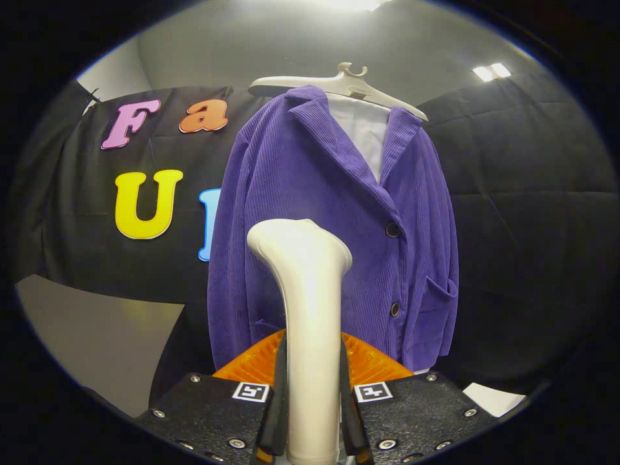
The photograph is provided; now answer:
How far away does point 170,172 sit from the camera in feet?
2.188

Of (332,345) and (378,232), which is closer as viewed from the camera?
(332,345)

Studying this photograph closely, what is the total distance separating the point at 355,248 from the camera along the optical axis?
0.253 meters

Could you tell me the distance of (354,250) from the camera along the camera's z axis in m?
0.253

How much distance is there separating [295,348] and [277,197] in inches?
7.09

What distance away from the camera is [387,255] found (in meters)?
0.256

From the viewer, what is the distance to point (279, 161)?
23.9 centimetres

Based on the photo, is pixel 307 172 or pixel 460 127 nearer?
pixel 307 172

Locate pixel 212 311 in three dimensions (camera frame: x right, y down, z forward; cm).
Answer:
(-12.6, 11.6, 23.6)

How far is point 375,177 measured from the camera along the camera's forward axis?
27.8 centimetres

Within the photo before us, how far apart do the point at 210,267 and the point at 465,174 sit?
33.28 inches

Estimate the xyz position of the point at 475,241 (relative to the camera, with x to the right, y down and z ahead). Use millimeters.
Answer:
(567, 27, 567)

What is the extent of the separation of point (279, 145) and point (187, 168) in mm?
657

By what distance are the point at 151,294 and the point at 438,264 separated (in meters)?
0.879

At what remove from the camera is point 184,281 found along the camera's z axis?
0.663m

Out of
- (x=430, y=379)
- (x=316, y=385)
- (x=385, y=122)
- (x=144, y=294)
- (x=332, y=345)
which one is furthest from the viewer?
(x=144, y=294)

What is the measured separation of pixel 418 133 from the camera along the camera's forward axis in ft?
1.025

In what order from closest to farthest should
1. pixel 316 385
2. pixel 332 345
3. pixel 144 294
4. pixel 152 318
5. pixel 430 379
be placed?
pixel 430 379 → pixel 316 385 → pixel 332 345 → pixel 152 318 → pixel 144 294

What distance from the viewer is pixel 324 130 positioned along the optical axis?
23.8cm

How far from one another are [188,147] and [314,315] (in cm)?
89.8

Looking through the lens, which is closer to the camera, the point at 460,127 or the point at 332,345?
the point at 332,345

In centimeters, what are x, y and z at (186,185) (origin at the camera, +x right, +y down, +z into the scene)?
(-47.0, -21.0, 69.7)

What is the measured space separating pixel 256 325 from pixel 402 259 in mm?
206
